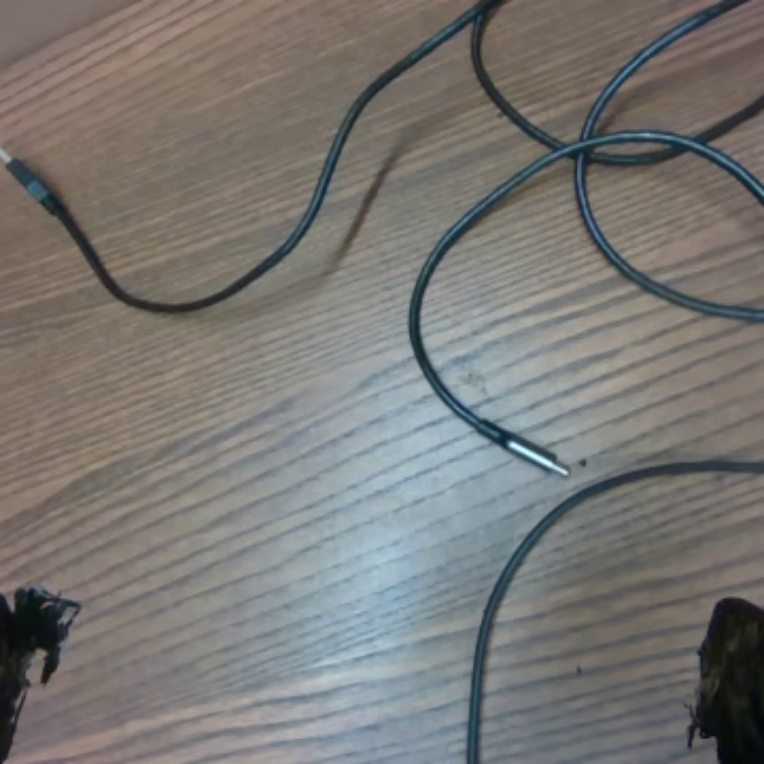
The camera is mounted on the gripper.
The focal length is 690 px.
Query: Is the gripper to the left of the small plug at pixel column 30, row 181 in the image?
Result: no
Query: how far is the small plug at pixel column 30, row 181 in front of gripper along the direction its pointing
Reply in plain English.
Result: About 12.3 inches along the axis.
Query: Using the camera on my hand, how far up or down is the small plug at pixel column 30, row 181 from where I point? Reply in plain English.
Result: Move 0.5 inches up.
